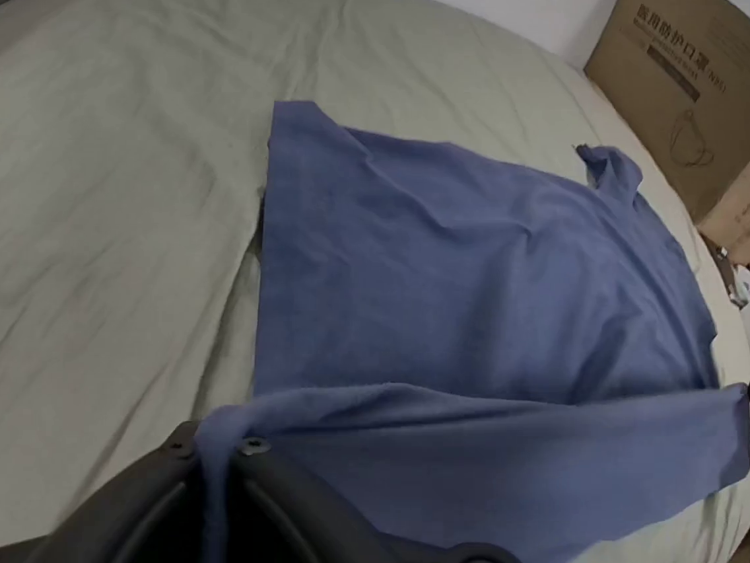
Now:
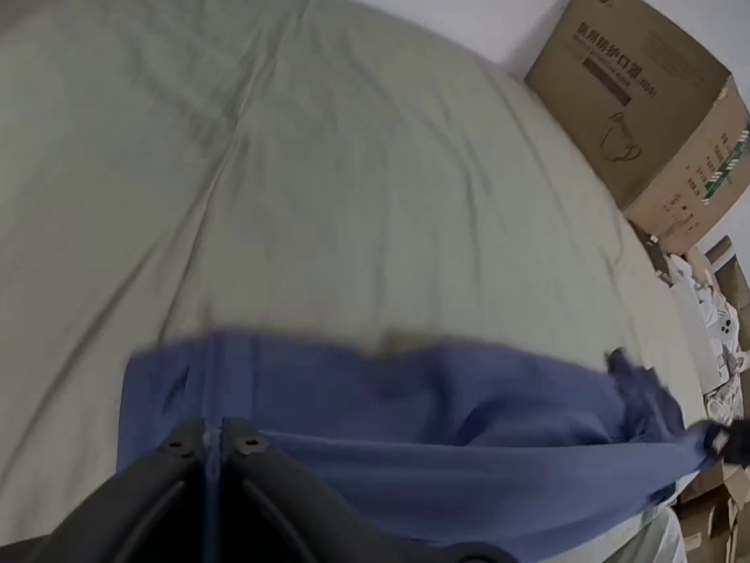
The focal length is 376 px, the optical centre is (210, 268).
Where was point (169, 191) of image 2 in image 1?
[173, 286]
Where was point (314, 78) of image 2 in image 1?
[366, 91]
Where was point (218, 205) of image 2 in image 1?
[242, 305]
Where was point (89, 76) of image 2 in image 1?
[82, 111]
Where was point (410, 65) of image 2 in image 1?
[472, 63]
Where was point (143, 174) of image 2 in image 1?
[139, 260]
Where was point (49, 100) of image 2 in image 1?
[30, 149]
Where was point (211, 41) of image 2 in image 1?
[236, 49]
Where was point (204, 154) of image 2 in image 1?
[224, 220]
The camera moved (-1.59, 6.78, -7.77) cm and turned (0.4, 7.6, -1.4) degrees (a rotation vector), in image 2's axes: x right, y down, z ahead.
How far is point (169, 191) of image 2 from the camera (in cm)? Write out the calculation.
In image 1: (173, 286)
Lens distortion: small
Without the rotation = (173, 286) rotated by (-0.4, -7.6, 1.4) degrees = (121, 288)
Shift in y = 288 − 191 = 97 px
Pixels from centre = 288 − 268 = 20 px
Depth = (focal length × move down − pixels from centre × move ahead) ÷ shift = (376 × 6.78 − 20 × (-7.77)) ÷ 97 = (2549.28 − (-155.4)) ÷ 97 = 2704.68 ÷ 97 = 27.9 cm
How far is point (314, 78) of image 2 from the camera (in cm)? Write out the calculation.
In image 1: (366, 91)
Lens distortion: too large to triangulate
Depth by eye ≈ 42.6 cm
